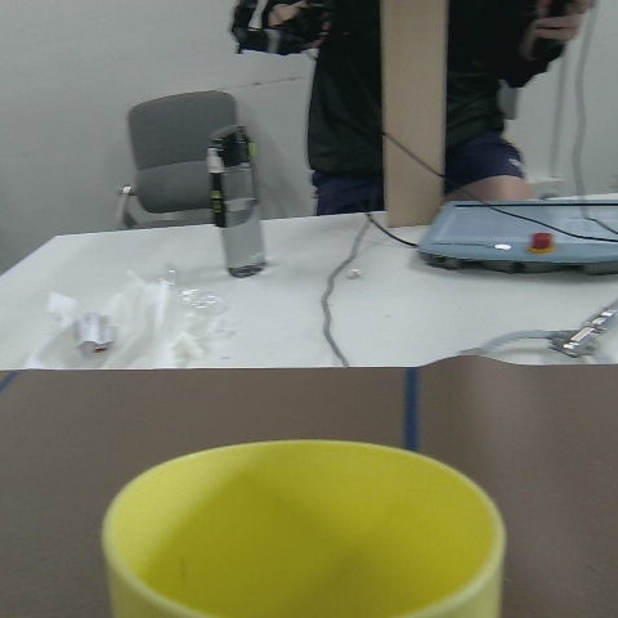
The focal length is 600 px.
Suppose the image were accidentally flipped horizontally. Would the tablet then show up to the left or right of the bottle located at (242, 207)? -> left
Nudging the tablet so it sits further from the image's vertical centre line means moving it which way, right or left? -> right
